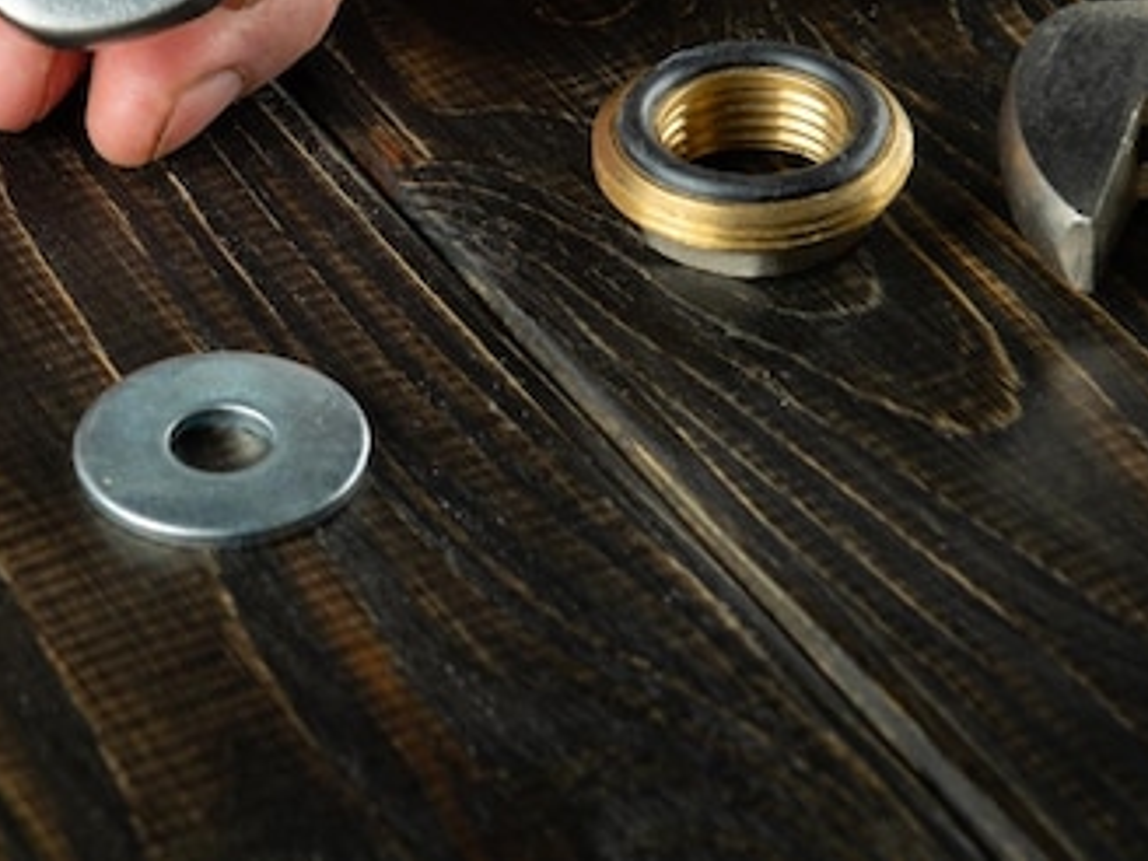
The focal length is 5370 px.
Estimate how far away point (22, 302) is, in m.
0.556
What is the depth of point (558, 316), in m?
0.554
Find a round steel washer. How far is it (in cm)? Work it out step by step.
Location: (222, 495)
Edges: (75, 456), (369, 439)
Apparent size = sqrt((369 - 75)^2 + (456 - 439)^2) = 294 px
Real size ≈ 2.9 cm
Distance = focal length * real size / apparent size = 5370 * 2.9 / 294 = 53.0 cm
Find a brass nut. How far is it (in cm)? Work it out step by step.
Location: (754, 155)
Edges: (593, 155), (915, 155)
Apparent size = 915 - 593 = 322 px
Real size ≈ 3.4 cm
Distance = focal length * real size / apparent size = 5370 * 3.4 / 322 = 56.7 cm
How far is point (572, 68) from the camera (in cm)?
59.1
